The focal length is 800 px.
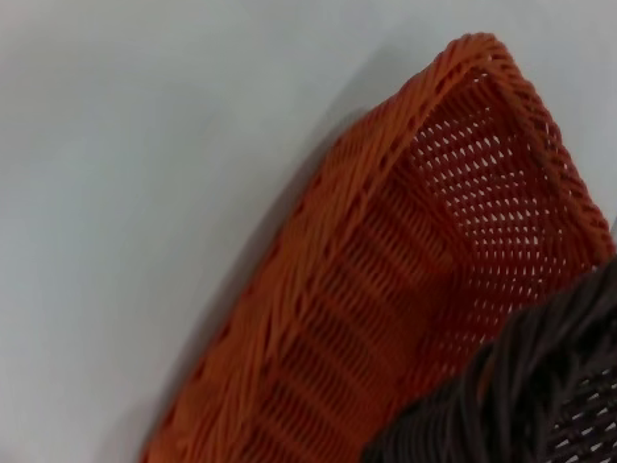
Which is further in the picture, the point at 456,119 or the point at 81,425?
the point at 456,119

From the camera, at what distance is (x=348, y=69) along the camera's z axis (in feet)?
1.428

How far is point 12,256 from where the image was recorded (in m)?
0.309

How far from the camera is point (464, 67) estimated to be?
355 millimetres

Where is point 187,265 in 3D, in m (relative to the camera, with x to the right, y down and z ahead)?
(-0.055, 0.016, 0.365)

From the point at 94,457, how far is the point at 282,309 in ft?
0.362

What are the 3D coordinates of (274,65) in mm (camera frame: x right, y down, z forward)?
(-17, -83, 399)

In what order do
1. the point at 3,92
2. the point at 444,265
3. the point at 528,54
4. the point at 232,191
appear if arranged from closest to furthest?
1. the point at 3,92
2. the point at 232,191
3. the point at 444,265
4. the point at 528,54

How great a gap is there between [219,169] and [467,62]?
0.122 metres

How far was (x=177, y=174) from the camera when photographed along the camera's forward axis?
0.360 m

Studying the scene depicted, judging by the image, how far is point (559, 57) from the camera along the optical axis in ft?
1.917

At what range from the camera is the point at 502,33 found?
0.535 metres

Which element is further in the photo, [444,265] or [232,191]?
[444,265]

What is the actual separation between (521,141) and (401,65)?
9.6 centimetres

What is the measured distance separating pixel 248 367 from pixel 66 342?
8.6cm

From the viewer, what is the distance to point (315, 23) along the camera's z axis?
0.418 meters

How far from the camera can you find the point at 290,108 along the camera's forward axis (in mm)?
406

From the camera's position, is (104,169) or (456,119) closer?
(104,169)

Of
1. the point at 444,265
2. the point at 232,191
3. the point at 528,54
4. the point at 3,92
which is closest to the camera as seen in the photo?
the point at 3,92

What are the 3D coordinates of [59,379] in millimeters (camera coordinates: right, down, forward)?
(-101, 60, 323)

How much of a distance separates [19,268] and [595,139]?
18.22 inches

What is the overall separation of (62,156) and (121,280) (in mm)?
58

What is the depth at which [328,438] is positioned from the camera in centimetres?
41.7
